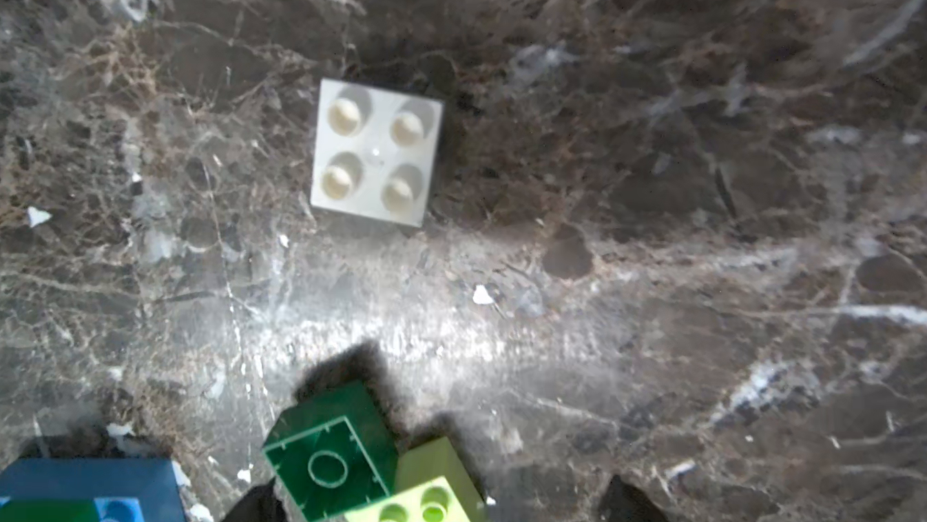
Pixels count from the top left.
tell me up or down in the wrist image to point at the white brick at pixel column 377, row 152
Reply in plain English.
I'd say up.
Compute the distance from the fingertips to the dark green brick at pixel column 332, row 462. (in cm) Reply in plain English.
Around 7.2 cm to the dark green brick at pixel column 332, row 462.
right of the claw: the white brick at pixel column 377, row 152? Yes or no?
no
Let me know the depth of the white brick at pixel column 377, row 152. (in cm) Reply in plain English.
It's about 12.3 cm away.
